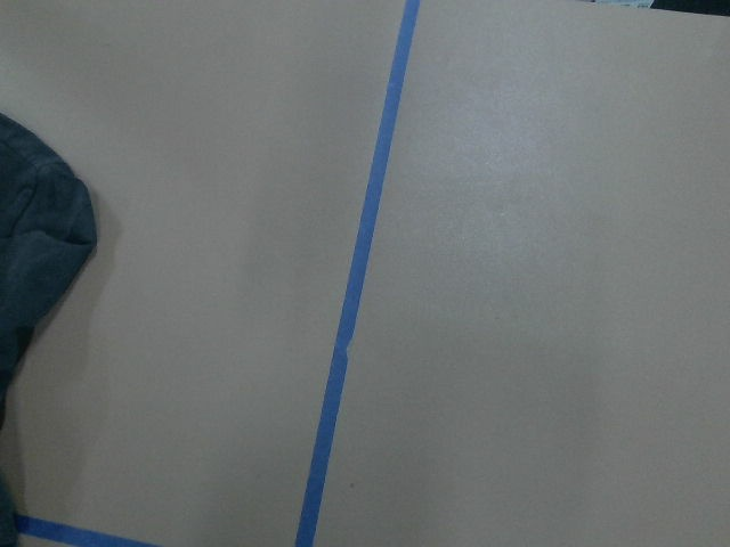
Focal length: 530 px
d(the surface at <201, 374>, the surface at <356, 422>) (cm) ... 10
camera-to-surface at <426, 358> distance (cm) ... 32
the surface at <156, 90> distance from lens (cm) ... 37
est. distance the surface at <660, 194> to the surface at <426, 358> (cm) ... 18
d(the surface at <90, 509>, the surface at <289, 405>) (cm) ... 13
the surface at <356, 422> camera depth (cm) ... 31
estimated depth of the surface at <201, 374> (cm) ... 32
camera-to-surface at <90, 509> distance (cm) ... 31
